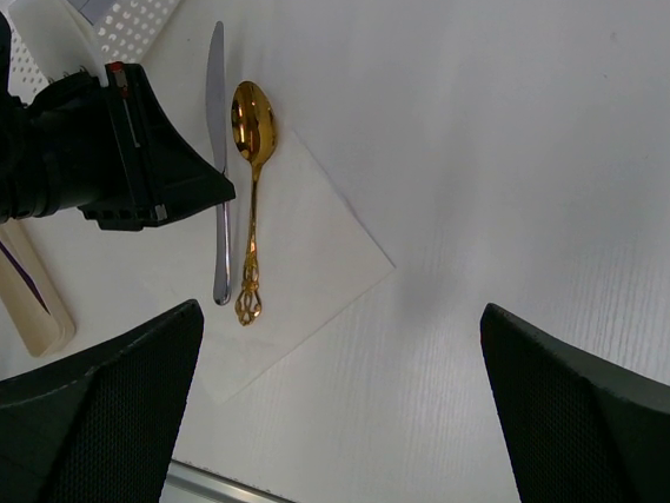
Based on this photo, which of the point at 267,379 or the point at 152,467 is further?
the point at 267,379

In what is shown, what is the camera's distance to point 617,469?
7.3 centimetres

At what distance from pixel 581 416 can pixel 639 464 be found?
0.02 m

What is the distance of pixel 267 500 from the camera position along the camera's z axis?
15.35 inches

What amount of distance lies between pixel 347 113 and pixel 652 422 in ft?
1.13

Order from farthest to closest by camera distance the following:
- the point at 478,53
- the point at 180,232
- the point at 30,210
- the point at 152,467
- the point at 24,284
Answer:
1. the point at 24,284
2. the point at 180,232
3. the point at 478,53
4. the point at 30,210
5. the point at 152,467

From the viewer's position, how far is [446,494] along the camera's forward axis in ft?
1.11

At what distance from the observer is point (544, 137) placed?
0.33 metres

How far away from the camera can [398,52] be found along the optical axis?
365mm

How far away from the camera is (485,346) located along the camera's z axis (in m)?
0.14

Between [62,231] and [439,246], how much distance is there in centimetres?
38.4

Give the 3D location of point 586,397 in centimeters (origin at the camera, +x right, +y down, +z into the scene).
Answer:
(4.6, 2.7, 8.2)

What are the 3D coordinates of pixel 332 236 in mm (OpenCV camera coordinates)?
(-2, -12, 377)

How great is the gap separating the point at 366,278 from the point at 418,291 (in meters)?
0.04

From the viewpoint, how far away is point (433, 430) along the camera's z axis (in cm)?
34.4

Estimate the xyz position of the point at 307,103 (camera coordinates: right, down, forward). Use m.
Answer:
(-0.023, -0.125, 0.390)

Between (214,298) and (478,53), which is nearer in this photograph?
(478,53)

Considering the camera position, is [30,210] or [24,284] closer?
[30,210]

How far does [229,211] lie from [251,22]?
0.557 feet

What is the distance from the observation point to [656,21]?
0.30 metres

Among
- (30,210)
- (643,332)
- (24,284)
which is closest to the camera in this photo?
(30,210)

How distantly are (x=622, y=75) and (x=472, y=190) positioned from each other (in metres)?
0.12

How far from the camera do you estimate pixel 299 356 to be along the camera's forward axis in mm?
384
